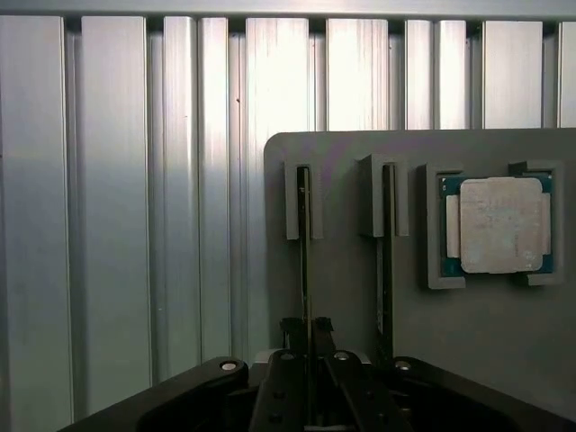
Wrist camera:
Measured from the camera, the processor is 16 centimeters away.
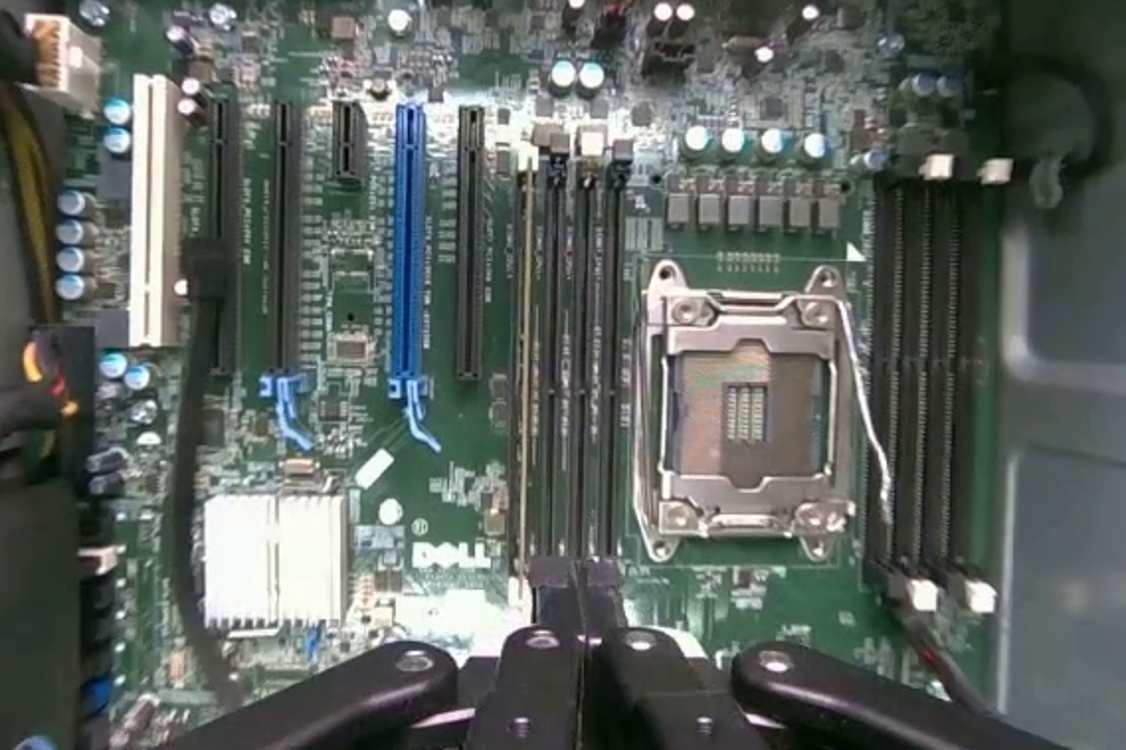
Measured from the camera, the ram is 27 centimeters away.
